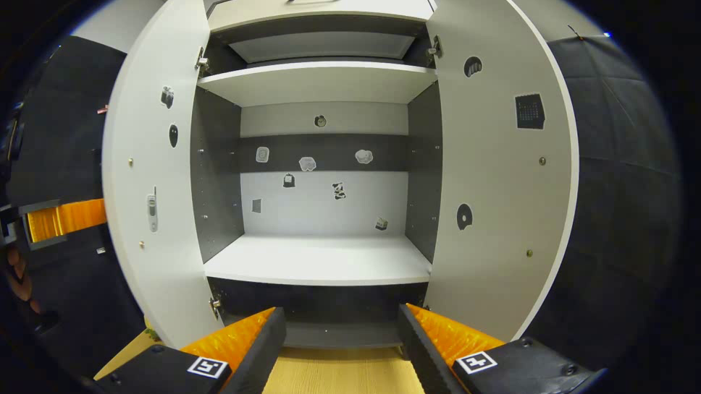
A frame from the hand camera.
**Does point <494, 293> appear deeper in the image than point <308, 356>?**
no

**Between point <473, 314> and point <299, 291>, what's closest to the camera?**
point <473, 314>

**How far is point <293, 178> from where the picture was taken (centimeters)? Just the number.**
65.3

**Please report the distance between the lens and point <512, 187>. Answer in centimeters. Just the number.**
20.9

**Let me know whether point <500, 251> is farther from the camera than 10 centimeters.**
yes

